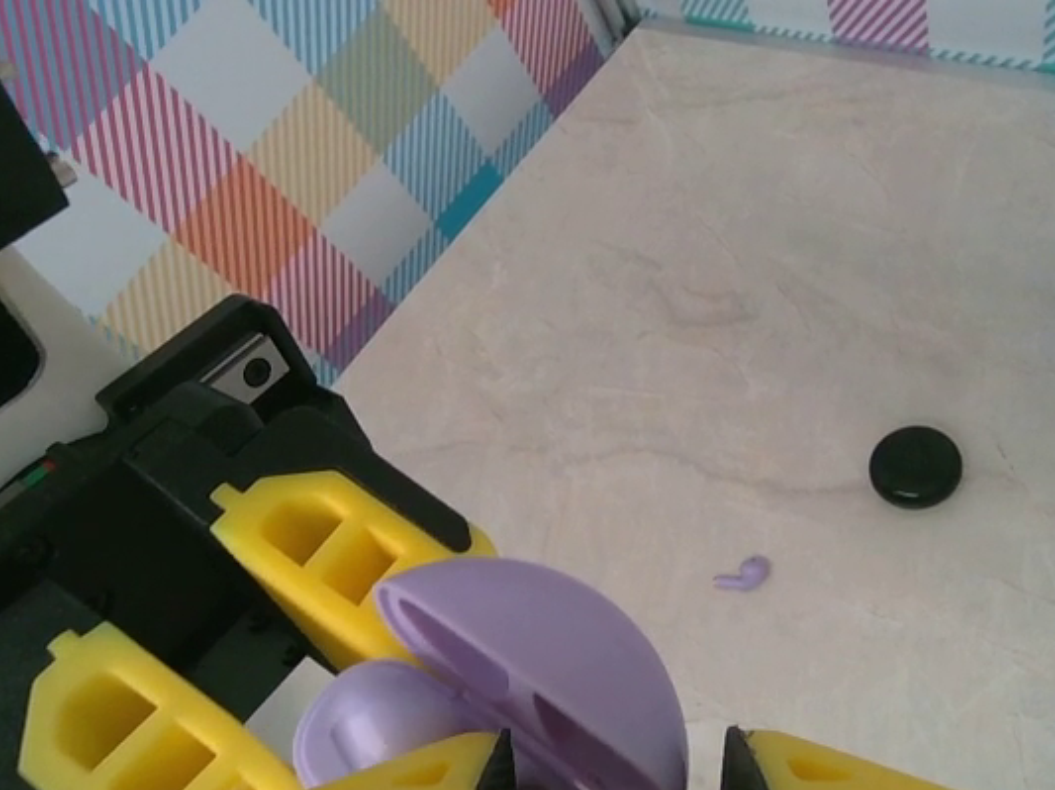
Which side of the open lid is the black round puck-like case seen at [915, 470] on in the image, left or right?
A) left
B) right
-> B)
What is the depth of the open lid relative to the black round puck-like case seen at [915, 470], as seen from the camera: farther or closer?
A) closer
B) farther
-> A)
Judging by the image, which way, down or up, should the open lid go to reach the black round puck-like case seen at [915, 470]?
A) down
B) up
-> B)
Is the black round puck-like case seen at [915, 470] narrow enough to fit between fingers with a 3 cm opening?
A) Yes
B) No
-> B)
